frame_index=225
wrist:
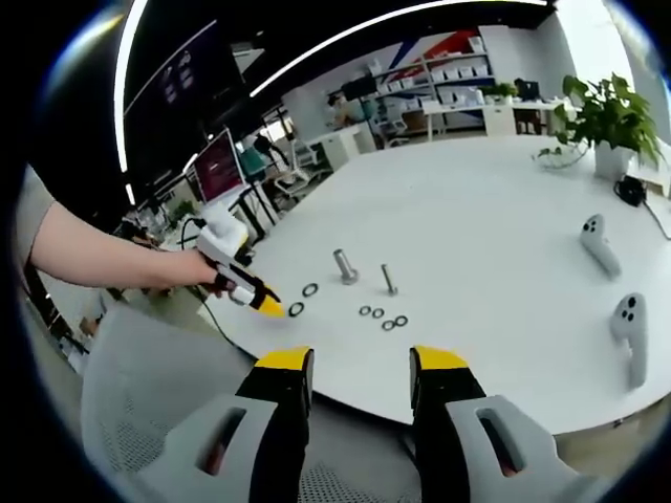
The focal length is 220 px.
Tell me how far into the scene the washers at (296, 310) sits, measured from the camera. Approx. 40.3 cm.
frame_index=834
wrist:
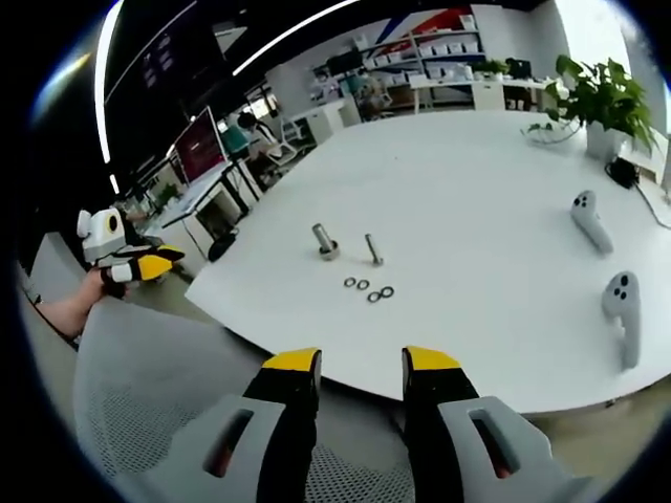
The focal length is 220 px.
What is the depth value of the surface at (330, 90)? Approx. 419.7 cm.
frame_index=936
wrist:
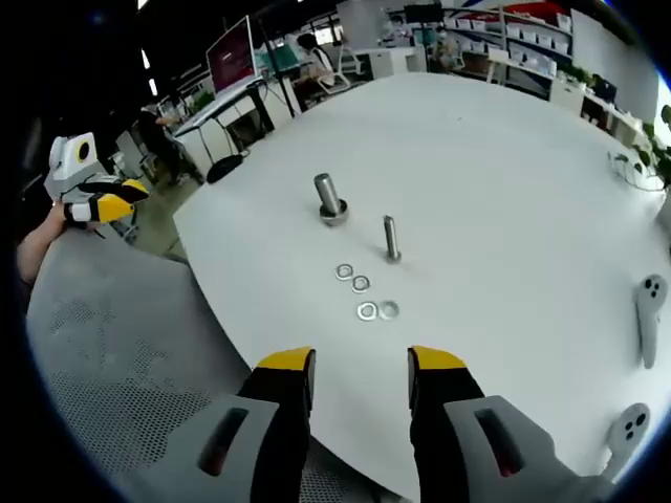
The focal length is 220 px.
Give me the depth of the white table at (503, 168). Approx. 28.4 cm.
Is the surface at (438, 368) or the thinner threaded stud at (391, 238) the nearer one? The surface at (438, 368).
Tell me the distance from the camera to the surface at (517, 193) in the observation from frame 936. Approx. 24.8 cm.
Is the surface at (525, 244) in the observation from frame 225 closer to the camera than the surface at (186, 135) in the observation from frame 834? Yes.
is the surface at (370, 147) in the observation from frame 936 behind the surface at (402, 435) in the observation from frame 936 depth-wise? Yes.
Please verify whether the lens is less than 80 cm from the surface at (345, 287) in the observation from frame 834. Yes.
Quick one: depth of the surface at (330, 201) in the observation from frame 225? Approx. 78.5 cm.
